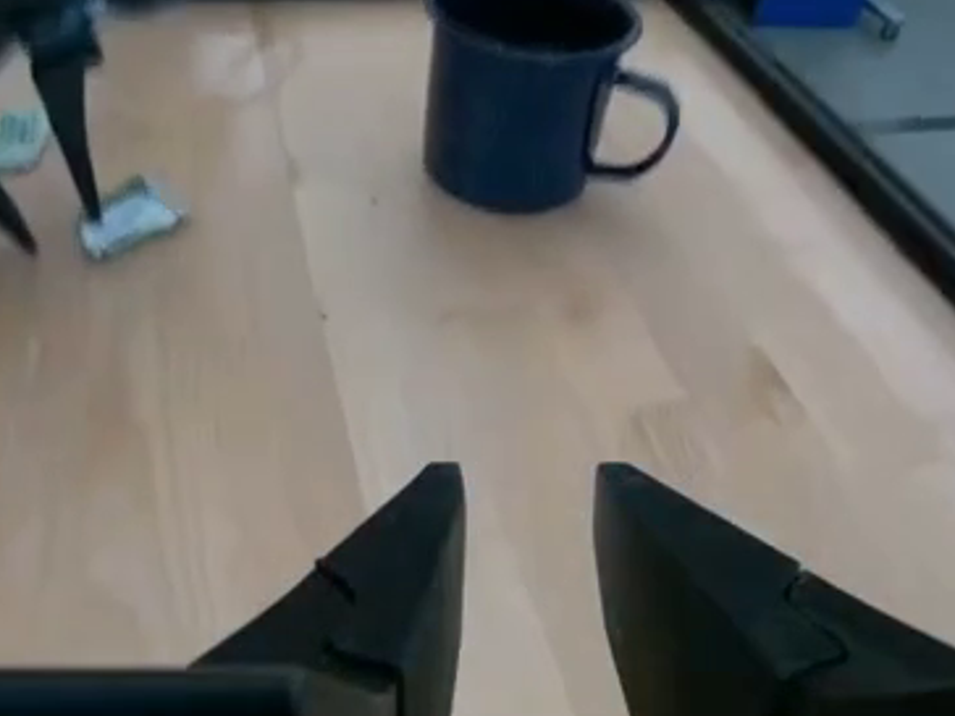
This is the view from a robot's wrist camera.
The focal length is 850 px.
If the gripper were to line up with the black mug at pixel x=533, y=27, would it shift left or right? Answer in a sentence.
For alignment with the black mug at pixel x=533, y=27, the direction of travel is right.
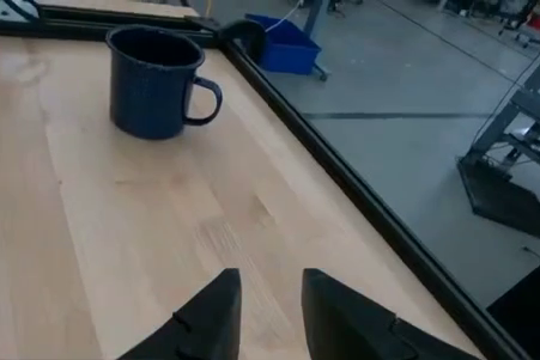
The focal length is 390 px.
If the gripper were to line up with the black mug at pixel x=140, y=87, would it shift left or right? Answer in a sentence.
For alignment with the black mug at pixel x=140, y=87, the direction of travel is left.
